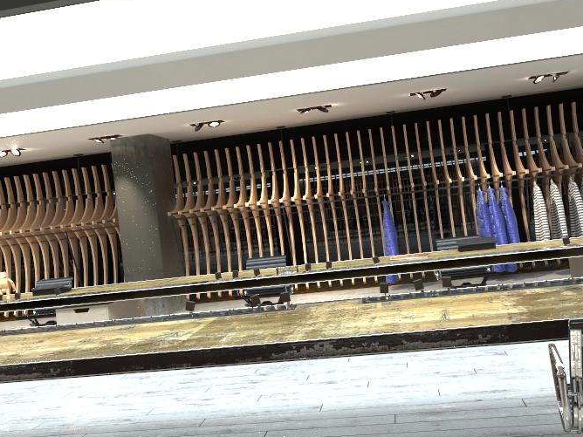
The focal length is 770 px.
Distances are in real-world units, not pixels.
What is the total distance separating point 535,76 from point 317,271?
497 centimetres

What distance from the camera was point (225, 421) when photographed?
5284 millimetres

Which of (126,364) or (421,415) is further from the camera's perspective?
(421,415)

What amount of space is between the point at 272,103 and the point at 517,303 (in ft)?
20.9

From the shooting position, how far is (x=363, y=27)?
6.25m

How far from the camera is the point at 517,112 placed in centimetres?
1698

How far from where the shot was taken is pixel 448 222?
62.9 feet

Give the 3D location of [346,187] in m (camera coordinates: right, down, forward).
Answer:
(1.38, -0.79, 19.45)

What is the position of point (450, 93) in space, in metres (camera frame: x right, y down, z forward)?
(2.31, -1.82, 11.35)

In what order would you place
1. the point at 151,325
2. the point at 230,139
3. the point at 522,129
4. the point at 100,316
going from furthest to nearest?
the point at 522,129 → the point at 230,139 → the point at 100,316 → the point at 151,325

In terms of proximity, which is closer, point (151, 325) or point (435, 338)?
point (435, 338)

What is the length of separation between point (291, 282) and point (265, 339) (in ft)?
12.2

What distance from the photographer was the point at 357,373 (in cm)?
634

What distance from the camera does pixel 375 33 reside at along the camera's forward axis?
6.37m

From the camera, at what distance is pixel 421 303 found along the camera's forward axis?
4.57m

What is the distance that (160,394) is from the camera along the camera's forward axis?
6.31 metres

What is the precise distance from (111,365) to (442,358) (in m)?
3.54

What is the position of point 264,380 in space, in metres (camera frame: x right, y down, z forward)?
(-0.23, 1.33, 6.44)

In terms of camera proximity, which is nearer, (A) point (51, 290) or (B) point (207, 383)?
(B) point (207, 383)

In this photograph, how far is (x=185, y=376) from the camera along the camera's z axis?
695 centimetres

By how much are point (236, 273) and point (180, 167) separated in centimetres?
1240

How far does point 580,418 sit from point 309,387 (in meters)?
3.25

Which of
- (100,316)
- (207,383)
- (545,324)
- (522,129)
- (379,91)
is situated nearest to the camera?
(545,324)
